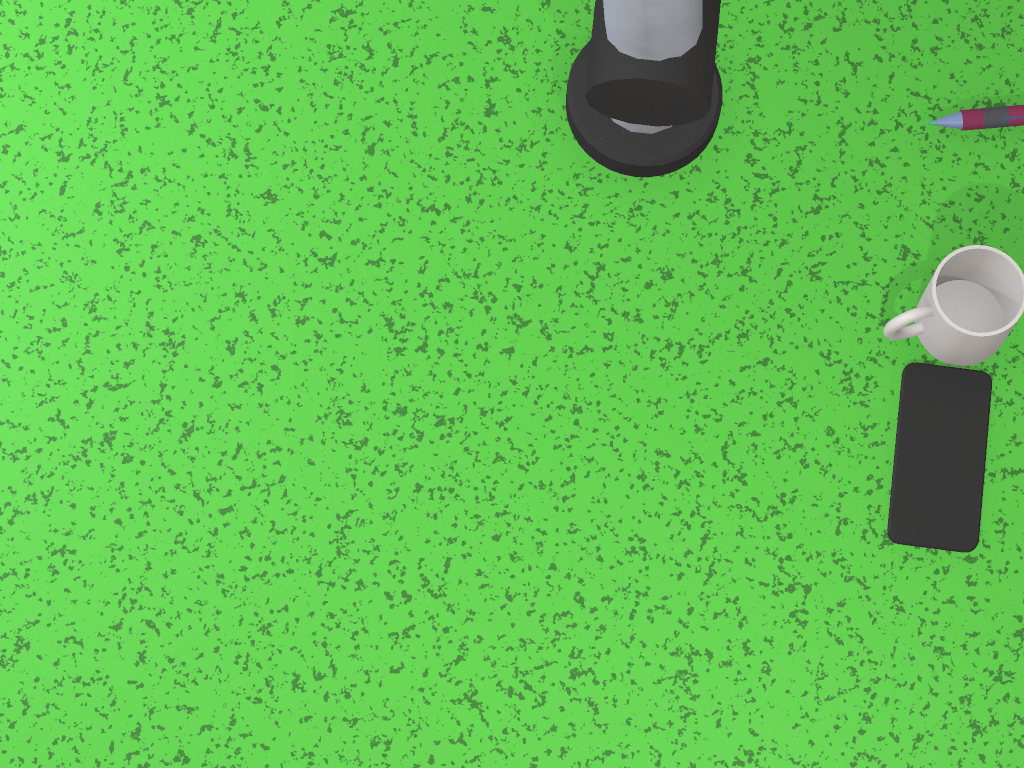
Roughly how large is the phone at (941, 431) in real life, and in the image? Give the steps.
Actual size ≈ 15.2 cm
Endpoints: (931, 548), (948, 367)
Size in pixels = √((948 − 931)² + (548 − 367)²) = 182 px
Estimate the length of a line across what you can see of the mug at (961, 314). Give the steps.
Actual size ≈ 10.6 cm
Endpoints: (929, 352), (1011, 258)
Size in pixels = √((1011 − 929)² + (352 − 258)²) = 125 px
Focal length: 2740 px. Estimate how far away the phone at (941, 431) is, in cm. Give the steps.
Distance from the camera = focal length × actual size / size in pixels = 2740 × 15.2 / 182 = 228.8 cm
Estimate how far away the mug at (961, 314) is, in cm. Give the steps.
Distance from the camera = focal length × actual size / size in pixels = 2740 × 10.6 / 125 = 232.4 cm
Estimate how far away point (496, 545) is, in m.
2.205
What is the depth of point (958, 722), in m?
2.174
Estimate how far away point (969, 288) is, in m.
2.266
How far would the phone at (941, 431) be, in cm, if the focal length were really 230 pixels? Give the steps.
Distance from the camera = focal length × actual size / size in pixels = 230 × 15.2 / 182 = 19.2 cm
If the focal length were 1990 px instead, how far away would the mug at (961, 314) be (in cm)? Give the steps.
Distance from the camera = focal length × actual size / size in pixels = 1990 × 10.6 / 125 = 168.8 cm
